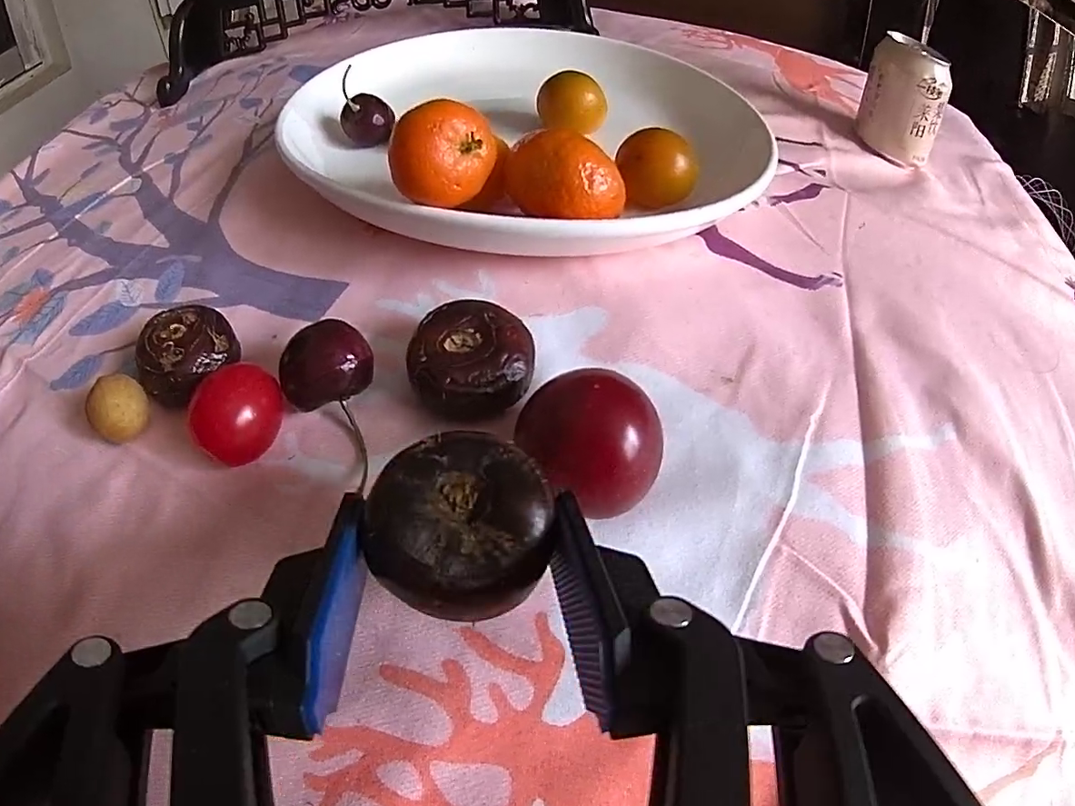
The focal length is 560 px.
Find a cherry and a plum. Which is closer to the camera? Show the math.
Cherry: pixel (326, 365), depth ≈ 16.4 cm
Plum: pixel (590, 442), depth ≈ 13.2 cm
Compare the depths: 13.2 < 16.4
Closer to the camera: plum
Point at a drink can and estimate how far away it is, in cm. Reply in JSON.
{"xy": [908, 97], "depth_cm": 25.4}
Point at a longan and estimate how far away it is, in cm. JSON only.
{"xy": [117, 409], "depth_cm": 16.3}
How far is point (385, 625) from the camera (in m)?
0.131
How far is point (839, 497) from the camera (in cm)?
14.2
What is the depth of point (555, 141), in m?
0.183
